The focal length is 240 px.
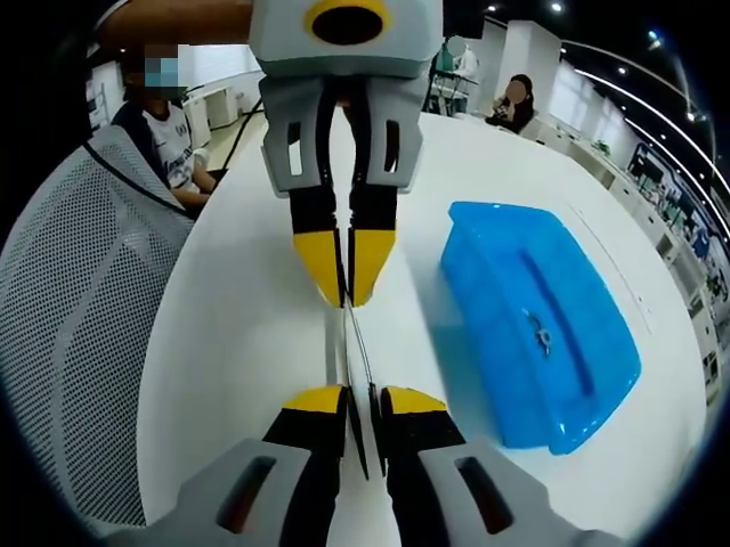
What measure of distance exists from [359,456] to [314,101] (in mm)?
176

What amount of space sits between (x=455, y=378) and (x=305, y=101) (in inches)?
6.72

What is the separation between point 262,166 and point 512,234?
31.0 centimetres

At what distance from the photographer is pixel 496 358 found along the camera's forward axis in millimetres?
117

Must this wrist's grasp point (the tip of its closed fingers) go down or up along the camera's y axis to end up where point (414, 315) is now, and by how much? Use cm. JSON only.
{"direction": "up", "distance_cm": 3.8}

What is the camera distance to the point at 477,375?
132 millimetres

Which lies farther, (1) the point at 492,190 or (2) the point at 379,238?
(1) the point at 492,190

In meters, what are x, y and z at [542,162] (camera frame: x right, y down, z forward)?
(0.463, -0.310, 0.461)

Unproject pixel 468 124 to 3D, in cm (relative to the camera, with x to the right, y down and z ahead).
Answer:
(29.4, -45.2, 55.8)

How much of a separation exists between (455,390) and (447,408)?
1.2 cm

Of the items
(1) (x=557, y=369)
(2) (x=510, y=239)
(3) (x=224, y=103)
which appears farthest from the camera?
(3) (x=224, y=103)

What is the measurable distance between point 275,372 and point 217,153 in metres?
3.04

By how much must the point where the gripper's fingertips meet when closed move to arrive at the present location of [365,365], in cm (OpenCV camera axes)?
(-0.5, -1.2, 0.8)

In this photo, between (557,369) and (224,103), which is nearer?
(557,369)

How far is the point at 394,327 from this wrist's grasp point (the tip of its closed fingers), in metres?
0.04

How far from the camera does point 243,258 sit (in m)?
0.18

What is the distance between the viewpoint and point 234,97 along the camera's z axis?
8.975 feet

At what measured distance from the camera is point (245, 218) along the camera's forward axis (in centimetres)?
21.0

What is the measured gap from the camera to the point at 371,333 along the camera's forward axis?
14.7cm

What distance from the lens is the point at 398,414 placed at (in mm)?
79

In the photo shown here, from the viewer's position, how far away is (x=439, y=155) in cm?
34.5

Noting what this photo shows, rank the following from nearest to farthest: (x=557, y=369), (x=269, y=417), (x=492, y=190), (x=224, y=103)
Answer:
(x=269, y=417) → (x=557, y=369) → (x=492, y=190) → (x=224, y=103)

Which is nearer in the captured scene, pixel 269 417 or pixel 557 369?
pixel 269 417

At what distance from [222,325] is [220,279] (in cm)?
4.2

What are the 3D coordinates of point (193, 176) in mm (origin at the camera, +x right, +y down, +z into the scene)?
(-578, -342, 593)

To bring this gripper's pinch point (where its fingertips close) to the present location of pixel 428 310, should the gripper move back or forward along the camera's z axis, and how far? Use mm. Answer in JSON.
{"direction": "forward", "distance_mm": 35}

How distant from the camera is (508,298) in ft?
0.35
